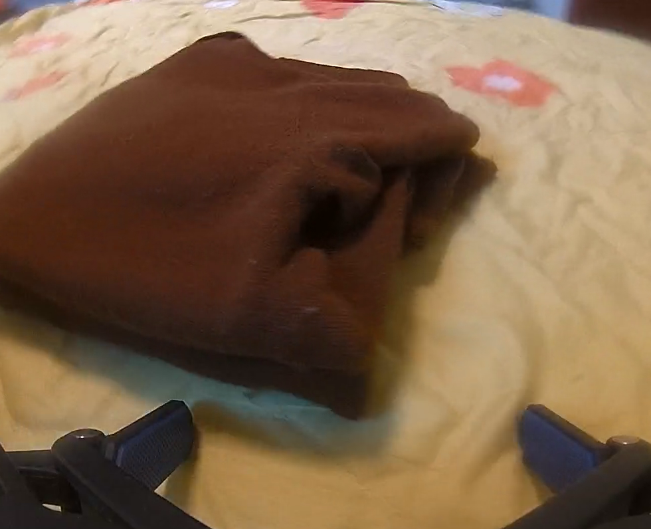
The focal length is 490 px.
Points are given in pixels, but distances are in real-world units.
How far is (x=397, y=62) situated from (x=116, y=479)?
15.96 inches

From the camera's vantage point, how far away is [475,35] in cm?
48.9

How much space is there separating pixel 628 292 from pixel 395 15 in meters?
0.482

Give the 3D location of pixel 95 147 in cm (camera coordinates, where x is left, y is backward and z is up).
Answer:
(10.3, -20.1, 5.3)

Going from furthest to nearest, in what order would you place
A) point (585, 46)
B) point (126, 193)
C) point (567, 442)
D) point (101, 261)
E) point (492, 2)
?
point (492, 2)
point (585, 46)
point (126, 193)
point (101, 261)
point (567, 442)

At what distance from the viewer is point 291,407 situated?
14.8cm

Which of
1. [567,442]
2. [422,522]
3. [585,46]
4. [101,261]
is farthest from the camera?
[585,46]

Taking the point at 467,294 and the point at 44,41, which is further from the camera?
the point at 44,41

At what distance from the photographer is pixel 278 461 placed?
0.135 m

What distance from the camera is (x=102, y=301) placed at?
0.146 metres

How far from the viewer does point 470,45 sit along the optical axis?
45.5 centimetres

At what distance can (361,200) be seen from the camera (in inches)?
6.40

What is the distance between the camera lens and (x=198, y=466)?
0.133m

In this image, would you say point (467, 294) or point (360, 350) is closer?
point (360, 350)

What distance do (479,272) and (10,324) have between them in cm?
19.6

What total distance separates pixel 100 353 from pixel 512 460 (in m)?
0.144

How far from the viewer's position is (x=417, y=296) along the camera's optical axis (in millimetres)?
183

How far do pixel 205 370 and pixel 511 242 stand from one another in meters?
0.139

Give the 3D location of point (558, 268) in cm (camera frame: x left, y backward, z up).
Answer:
(-9.9, -19.6, -0.1)

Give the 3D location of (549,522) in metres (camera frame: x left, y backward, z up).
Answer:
(-0.032, -0.060, -0.038)

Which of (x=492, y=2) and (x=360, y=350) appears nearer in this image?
(x=360, y=350)

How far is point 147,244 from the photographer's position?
15.6cm

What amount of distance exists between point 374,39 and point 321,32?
60 mm
